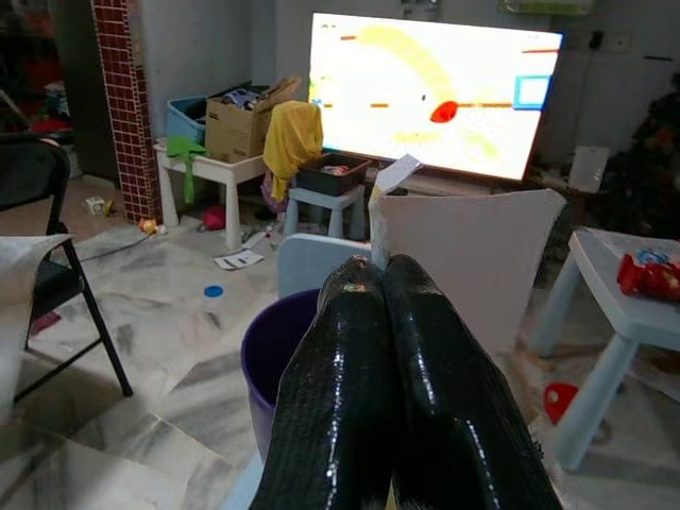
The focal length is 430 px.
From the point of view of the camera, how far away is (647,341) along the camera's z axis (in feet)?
2.859

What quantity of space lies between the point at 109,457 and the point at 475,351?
3.790ft

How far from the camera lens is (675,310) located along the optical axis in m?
0.907

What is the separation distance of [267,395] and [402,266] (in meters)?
0.522

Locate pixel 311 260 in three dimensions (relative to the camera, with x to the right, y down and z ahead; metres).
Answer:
(-0.041, 0.019, 0.689)

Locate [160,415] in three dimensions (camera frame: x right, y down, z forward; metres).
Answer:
(-0.446, 0.423, 1.092)

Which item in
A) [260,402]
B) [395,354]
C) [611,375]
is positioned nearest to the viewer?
[395,354]

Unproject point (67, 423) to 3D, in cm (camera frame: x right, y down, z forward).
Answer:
(-65.5, 42.5, 105.0)

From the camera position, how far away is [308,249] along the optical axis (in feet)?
2.247

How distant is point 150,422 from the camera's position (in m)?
1.073

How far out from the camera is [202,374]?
1.234m

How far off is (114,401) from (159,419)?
0.473ft

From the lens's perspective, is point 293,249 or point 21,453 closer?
point 293,249

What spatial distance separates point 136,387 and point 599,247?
51.93 inches

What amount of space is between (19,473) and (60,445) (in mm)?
81

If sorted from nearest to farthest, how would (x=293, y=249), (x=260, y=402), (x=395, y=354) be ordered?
(x=395, y=354)
(x=260, y=402)
(x=293, y=249)

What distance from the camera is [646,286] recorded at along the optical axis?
36.81 inches

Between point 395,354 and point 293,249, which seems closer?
point 395,354

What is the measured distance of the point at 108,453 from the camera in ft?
3.247

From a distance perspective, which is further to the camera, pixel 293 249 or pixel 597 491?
pixel 597 491

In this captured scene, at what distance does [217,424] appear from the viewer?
1.083m

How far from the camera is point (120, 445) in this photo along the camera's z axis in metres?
1.009

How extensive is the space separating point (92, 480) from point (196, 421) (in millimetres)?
239
